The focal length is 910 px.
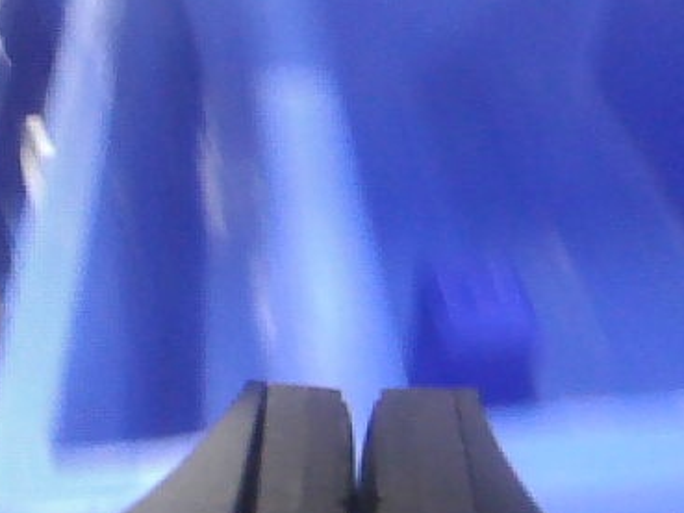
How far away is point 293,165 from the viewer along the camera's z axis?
1.955ft

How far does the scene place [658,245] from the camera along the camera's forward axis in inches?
21.48

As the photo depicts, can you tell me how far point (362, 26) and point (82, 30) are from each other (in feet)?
0.976

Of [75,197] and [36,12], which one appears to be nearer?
[75,197]

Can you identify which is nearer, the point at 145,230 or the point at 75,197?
the point at 75,197

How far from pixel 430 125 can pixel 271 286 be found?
7.67 inches

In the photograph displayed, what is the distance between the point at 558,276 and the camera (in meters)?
0.524

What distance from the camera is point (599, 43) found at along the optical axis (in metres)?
0.660

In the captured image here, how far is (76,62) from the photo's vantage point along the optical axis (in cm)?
36.1

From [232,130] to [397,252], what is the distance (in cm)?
16.2

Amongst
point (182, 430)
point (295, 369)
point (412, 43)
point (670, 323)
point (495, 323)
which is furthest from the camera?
point (412, 43)

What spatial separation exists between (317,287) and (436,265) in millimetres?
71

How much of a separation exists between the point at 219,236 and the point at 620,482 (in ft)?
1.165

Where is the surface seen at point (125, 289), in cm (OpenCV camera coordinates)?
(-8.1, 1.3, 34.4)

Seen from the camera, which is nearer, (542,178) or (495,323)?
(495,323)

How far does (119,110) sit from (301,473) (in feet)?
0.972

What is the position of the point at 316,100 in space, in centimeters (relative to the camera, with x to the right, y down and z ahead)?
(-1.9, -11.2, 65.3)

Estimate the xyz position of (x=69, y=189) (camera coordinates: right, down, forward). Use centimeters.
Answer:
(-8.9, -2.2, 29.9)

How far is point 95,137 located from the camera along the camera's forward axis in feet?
1.058

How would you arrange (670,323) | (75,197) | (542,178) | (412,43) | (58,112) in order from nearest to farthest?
1. (75,197)
2. (58,112)
3. (670,323)
4. (542,178)
5. (412,43)

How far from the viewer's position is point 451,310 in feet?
1.276

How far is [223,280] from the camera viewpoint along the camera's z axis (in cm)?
51.1

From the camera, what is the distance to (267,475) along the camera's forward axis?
101 millimetres
